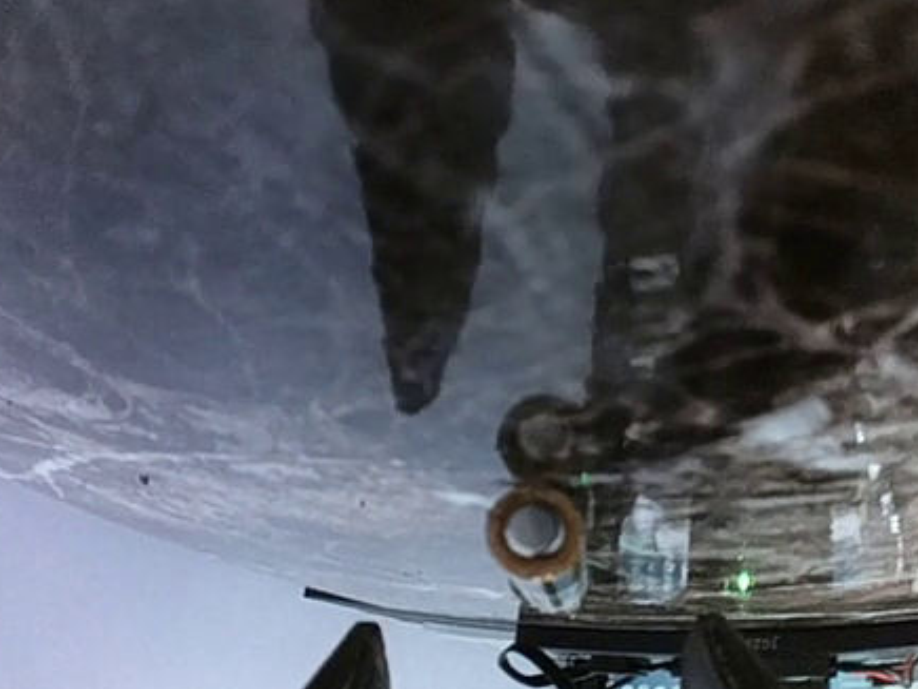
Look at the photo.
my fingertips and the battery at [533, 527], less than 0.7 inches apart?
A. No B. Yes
A
